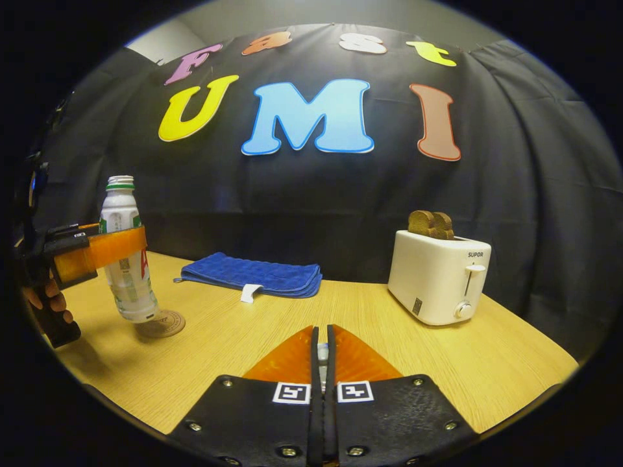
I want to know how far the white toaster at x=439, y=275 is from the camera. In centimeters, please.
26.6 cm from the camera.
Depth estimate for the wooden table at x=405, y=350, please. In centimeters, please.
Roughly 22.5 cm from the viewpoint.
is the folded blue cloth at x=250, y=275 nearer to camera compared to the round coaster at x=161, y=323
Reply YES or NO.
NO
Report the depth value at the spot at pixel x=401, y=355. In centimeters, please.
The depth is 21.4 cm.
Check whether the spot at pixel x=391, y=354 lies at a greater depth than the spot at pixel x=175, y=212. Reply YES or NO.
NO
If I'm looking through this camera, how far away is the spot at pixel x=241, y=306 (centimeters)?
Close to 35.9 cm.
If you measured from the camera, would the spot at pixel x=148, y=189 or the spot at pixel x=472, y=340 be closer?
The spot at pixel x=472, y=340 is in front.
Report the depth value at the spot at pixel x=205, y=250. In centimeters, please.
The spot at pixel x=205, y=250 sits about 58.8 cm away.
